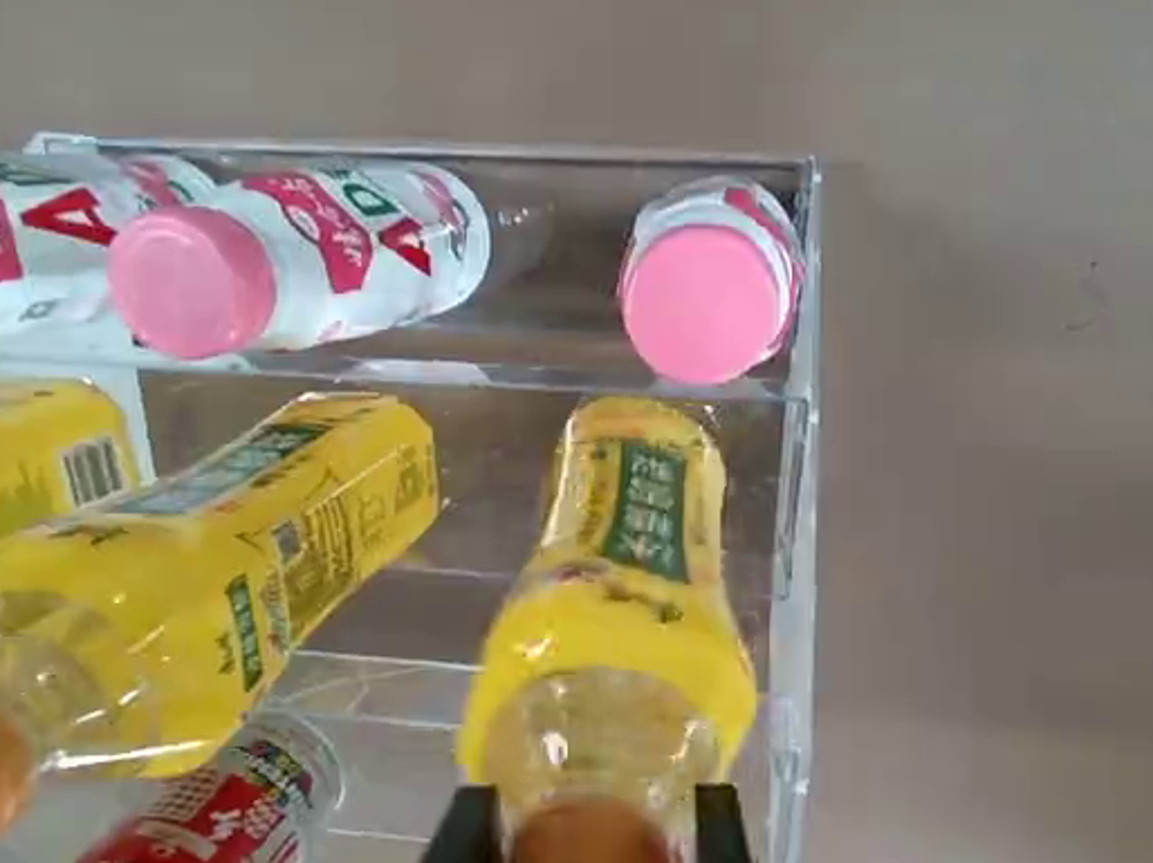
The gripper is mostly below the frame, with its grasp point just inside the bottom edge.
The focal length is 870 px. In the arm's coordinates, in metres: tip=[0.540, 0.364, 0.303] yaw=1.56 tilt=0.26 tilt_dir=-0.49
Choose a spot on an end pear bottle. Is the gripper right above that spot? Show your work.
End pear bottle: pixel (615, 626)
Going straight down, the gripper lands at: (603, 821)
Gap right in the image ≈ -0.002 m
Gap up in the image ≈ 0.024 m
Image right, in the arm's axes = (cos(yaw), sin(yaw)) = (cos(1.56), sin(1.56)) = (0.011, 1.000)
Image up, in the arm's axes = (-sin(yaw), cos(yaw)) = (-1.000, 0.011)
Move = gap right * image right + gap up * image up = -0.002 * (0.011, 1.000) + 0.024 * (-1.000, 0.011) = (-0.024, -0.002) m
Target = tip + move = (0.540, 0.364) + (-0.024, -0.002) = (0.516, 0.362) m
Distance to move = sqrt((-0.024)^2 + (-0.002)^2) = 0.024 m
Lined up (within 0.02 m)? 0.024 >= 0.02, so no
